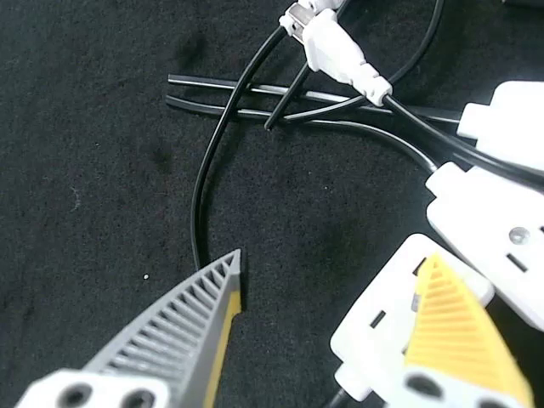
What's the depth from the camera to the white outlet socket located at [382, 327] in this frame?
approx. 132 mm

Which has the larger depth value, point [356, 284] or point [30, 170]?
point [30, 170]

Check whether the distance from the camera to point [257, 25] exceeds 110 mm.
yes

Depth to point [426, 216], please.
approx. 150 mm

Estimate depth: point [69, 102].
approx. 222 mm

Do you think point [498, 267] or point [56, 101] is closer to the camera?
point [498, 267]

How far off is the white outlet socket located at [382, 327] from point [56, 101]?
approx. 211 mm

